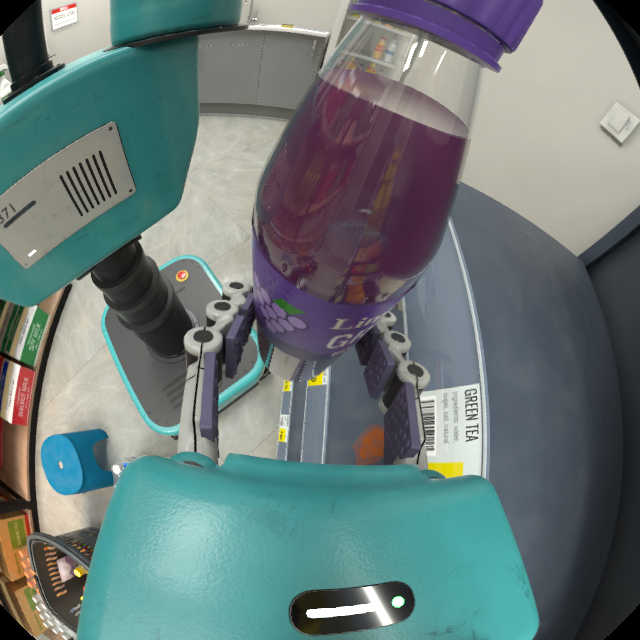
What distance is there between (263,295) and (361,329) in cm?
3.6

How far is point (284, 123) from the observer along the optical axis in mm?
1825

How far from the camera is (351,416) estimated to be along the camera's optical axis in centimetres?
44.4

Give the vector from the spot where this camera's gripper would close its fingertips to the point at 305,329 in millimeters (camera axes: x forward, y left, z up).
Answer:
(-62, -2, -8)

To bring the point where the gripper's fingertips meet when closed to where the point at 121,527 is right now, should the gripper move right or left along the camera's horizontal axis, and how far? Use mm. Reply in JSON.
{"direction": "left", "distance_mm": 23}

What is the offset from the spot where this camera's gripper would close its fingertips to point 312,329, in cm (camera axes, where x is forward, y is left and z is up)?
(-6.4, -0.4, -0.8)

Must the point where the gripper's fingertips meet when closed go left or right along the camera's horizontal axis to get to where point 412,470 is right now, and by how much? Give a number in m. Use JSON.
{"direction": "right", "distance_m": 0.028}

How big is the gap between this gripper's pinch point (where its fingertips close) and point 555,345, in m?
0.240

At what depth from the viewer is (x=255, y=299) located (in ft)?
0.349

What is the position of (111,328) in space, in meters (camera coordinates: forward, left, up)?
(0.686, 0.719, -0.029)

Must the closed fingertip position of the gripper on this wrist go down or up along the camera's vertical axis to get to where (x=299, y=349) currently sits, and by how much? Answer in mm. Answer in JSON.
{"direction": "down", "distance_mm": 18}

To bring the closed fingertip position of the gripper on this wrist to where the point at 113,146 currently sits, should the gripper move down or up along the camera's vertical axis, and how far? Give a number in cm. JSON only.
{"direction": "up", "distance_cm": 17.2}

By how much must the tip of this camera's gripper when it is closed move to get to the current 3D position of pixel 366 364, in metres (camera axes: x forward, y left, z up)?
(-0.016, -0.031, -0.029)

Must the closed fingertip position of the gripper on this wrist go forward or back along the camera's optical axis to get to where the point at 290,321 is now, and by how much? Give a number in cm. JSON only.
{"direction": "back", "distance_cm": 6.3}

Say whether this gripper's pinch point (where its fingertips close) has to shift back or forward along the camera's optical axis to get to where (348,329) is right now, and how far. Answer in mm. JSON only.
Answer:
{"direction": "back", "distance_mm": 65}

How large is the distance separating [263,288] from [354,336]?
0.038m

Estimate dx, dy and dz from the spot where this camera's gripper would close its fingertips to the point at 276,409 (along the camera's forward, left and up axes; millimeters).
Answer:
(797, 161, -351)

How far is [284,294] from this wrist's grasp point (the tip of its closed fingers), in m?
0.076

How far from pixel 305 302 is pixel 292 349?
0.044 m

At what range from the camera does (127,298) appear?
15.94 inches
